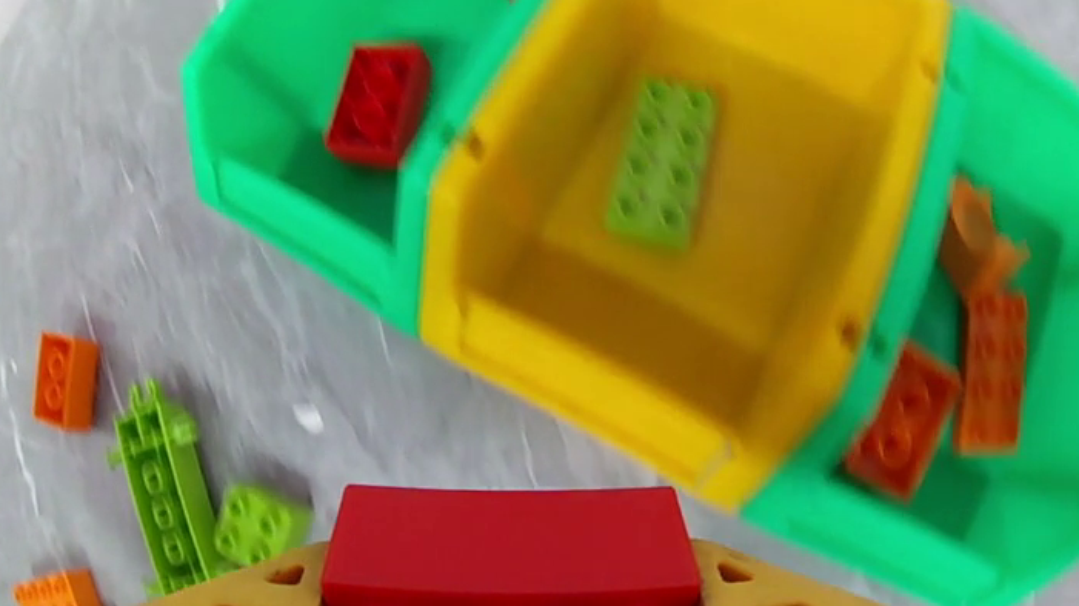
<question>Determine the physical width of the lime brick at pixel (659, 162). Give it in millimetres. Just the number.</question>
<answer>32</answer>
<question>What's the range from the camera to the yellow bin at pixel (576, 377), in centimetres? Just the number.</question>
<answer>19.3</answer>
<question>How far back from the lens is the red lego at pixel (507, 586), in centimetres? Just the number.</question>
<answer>6.6</answer>
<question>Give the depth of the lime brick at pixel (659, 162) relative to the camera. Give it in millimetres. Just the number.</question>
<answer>234</answer>
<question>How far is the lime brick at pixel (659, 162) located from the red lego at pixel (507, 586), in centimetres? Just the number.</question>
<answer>19.2</answer>
